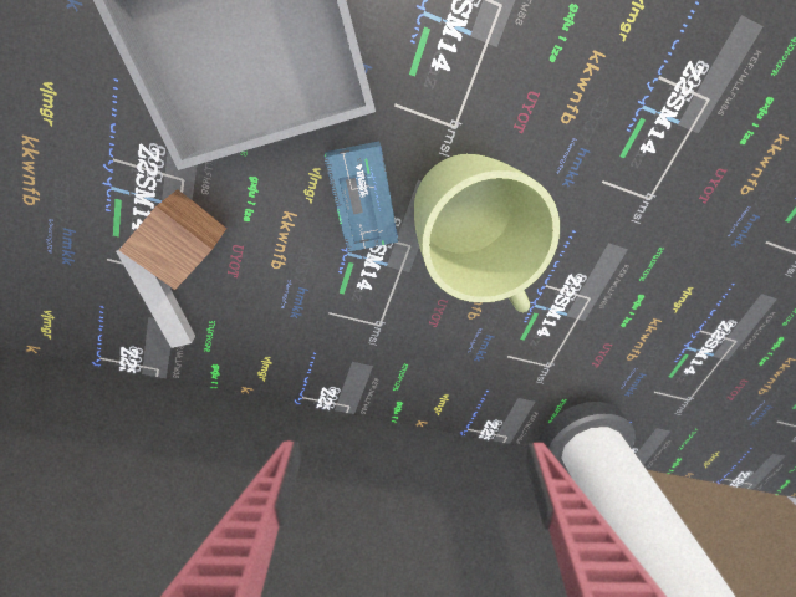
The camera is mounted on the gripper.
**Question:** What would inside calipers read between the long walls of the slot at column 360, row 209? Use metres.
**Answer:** Roughly 0.019 m

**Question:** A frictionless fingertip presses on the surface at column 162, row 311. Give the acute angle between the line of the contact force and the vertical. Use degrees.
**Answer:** Roughly 0°

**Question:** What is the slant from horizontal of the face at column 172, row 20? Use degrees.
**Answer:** Roughly 0°

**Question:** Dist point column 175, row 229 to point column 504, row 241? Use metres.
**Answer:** Roughly 0.221 m

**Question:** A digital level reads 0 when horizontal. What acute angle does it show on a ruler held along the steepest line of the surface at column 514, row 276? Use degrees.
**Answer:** Roughly 89°

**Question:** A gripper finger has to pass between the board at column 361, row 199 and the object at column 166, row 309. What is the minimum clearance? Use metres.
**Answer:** Roughly 0.138 m

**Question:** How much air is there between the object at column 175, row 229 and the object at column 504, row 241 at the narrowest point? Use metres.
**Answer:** Roughly 0.132 m

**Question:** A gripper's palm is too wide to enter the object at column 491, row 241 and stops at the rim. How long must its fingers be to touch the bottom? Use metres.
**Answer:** Roughly 0.064 m

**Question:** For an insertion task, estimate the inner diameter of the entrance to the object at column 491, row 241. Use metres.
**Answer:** Roughly 0.075 m

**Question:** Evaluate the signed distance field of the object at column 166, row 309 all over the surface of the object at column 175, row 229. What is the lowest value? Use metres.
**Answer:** Roughly 0.007 m

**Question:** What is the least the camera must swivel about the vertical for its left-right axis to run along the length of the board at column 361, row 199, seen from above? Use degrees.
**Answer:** Roughly 80°

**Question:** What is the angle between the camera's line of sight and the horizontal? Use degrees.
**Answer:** Roughly 61°

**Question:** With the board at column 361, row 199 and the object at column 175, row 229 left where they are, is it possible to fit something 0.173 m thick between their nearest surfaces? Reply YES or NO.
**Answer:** NO

